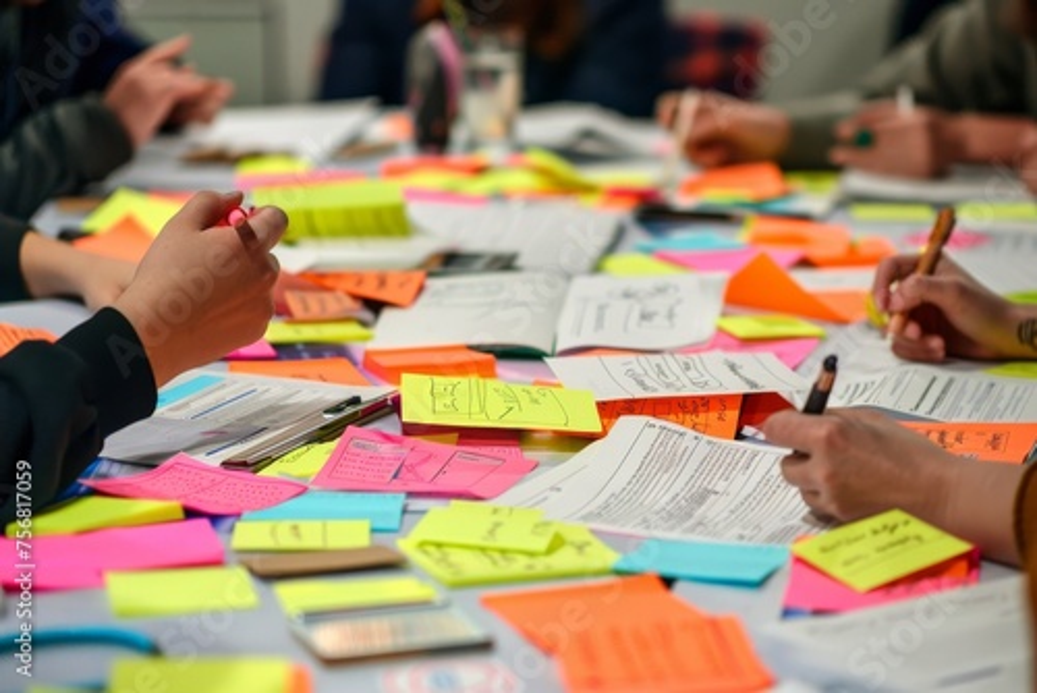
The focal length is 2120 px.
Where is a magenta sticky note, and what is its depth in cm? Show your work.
Pixel: (202, 486)
Edge pixels: (83, 482), (301, 492)
Apparent size = √((301 − 83)² + (492 − 482)²) = 218 px
Actual size ≈ 12.6 cm
Depth = focal length × actual size / apparent size = 2120 × 12.6 / 218 = 122.5 cm
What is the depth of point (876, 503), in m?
1.174
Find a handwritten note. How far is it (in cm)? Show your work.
Pixel: (417, 467)
Edge pixels: (328, 461), (531, 469)
Apparent size = √((531 − 328)² + (469 − 461)²) = 203 px
Actual size ≈ 12.1 cm
Depth = focal length × actual size / apparent size = 2120 × 12.1 / 203 = 126.4 cm
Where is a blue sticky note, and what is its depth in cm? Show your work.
Pixel: (706, 561)
Edge pixels: (619, 561), (785, 563)
Apparent size = √((785 − 619)² + (563 − 561)²) = 166 px
Actual size ≈ 8.9 cm
Depth = focal length × actual size / apparent size = 2120 × 8.9 / 166 = 113.7 cm
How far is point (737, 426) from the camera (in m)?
1.335
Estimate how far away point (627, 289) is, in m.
1.659
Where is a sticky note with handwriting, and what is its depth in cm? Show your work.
Pixel: (880, 550)
Edge pixels: (793, 552), (967, 542)
Apparent size = √((967 − 793)² + (552 − 542)²) = 174 px
Actual size ≈ 9.4 cm
Depth = focal length × actual size / apparent size = 2120 × 9.4 / 174 = 114.5 cm
